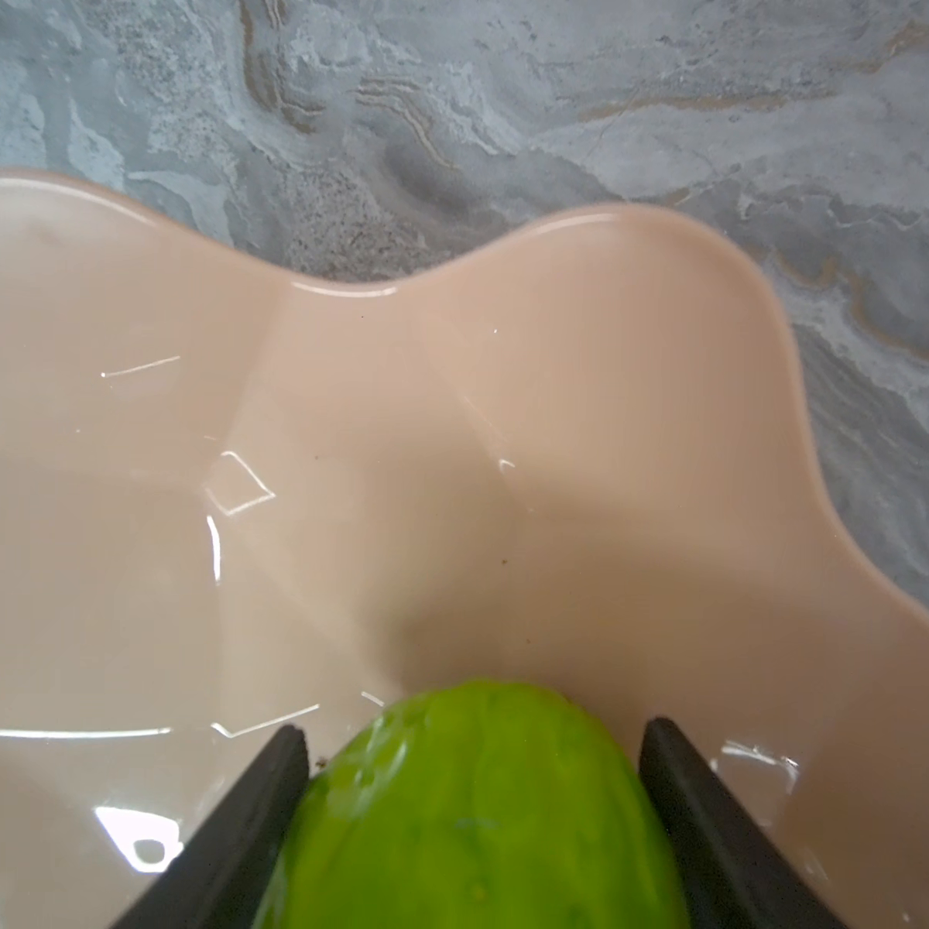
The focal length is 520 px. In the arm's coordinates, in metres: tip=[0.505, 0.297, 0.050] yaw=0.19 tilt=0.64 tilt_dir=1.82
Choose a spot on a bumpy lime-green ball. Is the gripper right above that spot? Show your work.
Bumpy lime-green ball: at (478, 817)
Spot straight below the gripper: (474, 754)
Error right in the image ≈ 0.002 m
Error up in the image ≈ 0.003 m
Image right, in the arm's axes = (cos(yaw), sin(yaw)) = (cos(0.19), sin(0.19)) = (0.982, 0.189)
Image up, in the arm's axes = (-sin(yaw), cos(yaw)) = (-0.189, 0.982)
Move = error right × image right + error up × image up = 0.002 × (0.982, 0.189) + 0.003 × (-0.189, 0.982) = (0.001, 0.003) m
Target = tip + move = (0.505, 0.297) + (0.001, 0.003) = (0.506, 0.300) m
Distance to move = √(0.001² + 0.003²) = 0.003 m
Lined up (within 0.02 m)? 0.003 < 0.02, so yes
